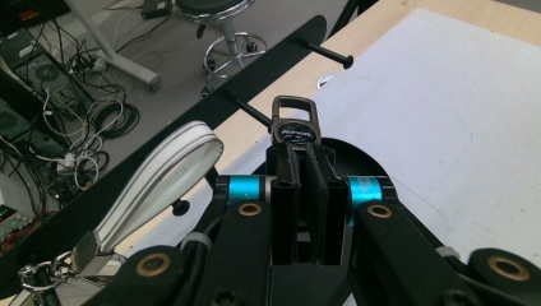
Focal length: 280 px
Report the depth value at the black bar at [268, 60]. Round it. 0.18 metres
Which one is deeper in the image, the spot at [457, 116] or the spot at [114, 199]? the spot at [457, 116]
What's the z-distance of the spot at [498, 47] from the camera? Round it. 0.42 metres
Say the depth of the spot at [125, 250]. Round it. 0.32 metres
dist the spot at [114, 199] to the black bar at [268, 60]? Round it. 0.12 metres
